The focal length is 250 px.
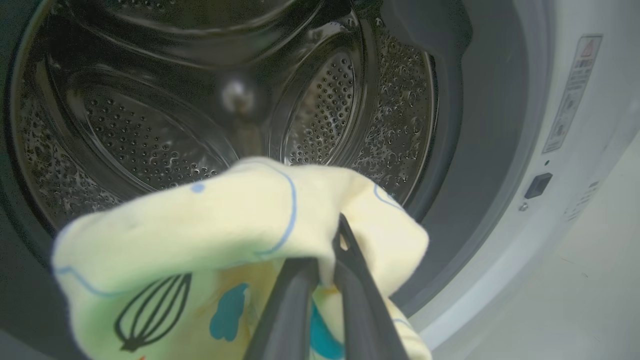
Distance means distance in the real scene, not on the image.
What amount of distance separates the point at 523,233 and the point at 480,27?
0.561 ft

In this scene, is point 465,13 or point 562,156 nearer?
point 465,13

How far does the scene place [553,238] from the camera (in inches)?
7.59

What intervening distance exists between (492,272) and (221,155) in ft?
1.141

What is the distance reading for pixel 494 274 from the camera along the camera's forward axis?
0.209 metres

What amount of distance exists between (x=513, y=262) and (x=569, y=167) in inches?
3.53

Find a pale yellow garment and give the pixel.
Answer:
(200, 230)

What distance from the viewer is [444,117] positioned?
0.594 feet

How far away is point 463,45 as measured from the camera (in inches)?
5.14

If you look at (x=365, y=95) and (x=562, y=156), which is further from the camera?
(x=365, y=95)

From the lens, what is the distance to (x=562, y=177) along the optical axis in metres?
0.170

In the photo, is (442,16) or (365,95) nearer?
(442,16)

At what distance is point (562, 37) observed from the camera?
11.1 cm

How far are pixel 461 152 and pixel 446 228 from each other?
62 mm

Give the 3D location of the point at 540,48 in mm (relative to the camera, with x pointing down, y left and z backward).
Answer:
(-59, -105, -111)

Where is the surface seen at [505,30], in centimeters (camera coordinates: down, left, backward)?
(-6.6, -8.6, -10.9)

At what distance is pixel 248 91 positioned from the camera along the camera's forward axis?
313 millimetres

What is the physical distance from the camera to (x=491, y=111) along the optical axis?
14.2 cm
